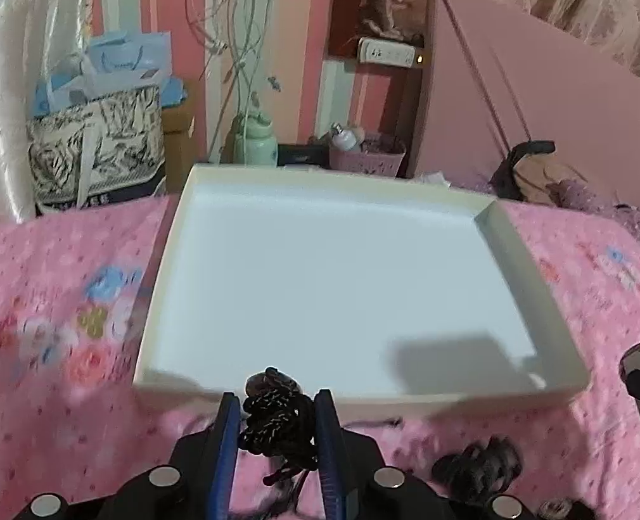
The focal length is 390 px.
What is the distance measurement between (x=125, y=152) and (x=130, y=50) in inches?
14.20

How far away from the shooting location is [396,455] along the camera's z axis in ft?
0.717

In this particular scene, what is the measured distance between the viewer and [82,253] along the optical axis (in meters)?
0.296

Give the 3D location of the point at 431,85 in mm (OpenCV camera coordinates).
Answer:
(279, -428, 867)

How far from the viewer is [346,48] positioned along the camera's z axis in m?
0.882

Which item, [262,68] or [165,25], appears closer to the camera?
[165,25]

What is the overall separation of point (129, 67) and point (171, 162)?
0.266 m

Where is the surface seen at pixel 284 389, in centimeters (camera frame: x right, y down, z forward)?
(-1.1, 4.0, 11.7)

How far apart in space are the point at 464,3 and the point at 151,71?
75.5 centimetres

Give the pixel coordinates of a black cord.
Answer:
(275, 418)

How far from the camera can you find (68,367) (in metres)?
0.207

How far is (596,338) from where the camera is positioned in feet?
1.050

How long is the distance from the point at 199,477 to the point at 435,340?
0.252m

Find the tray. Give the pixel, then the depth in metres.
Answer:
(504, 247), 0.382 metres

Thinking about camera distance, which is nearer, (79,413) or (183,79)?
(79,413)

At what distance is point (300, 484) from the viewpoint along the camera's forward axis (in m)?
0.197

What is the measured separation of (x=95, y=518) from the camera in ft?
0.176

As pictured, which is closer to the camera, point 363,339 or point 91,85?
point 363,339

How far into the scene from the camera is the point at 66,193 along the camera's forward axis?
0.501m
